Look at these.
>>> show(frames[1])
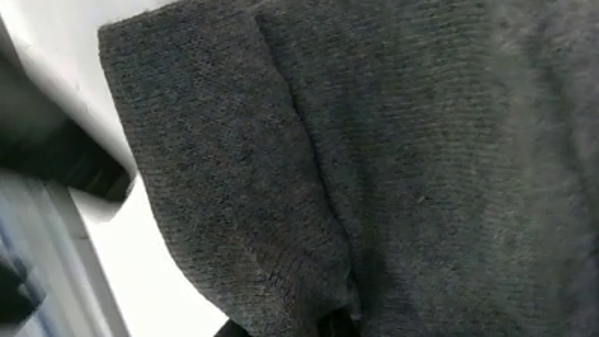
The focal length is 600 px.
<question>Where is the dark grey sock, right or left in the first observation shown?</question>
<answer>right</answer>
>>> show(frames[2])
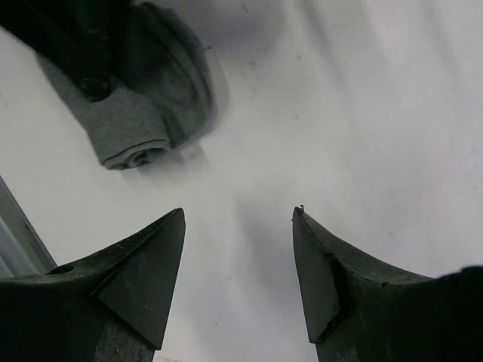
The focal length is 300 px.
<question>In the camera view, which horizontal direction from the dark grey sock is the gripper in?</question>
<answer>right</answer>
